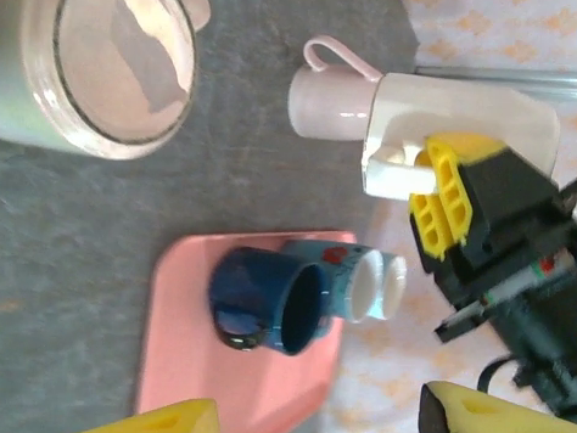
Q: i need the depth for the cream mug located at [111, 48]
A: About 19.0 centimetres.
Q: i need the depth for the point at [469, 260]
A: About 23.3 centimetres.
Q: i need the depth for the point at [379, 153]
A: About 28.9 centimetres.
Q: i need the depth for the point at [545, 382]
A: About 21.7 centimetres.
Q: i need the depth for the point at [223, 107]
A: About 42.4 centimetres.
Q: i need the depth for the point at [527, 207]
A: About 22.9 centimetres.
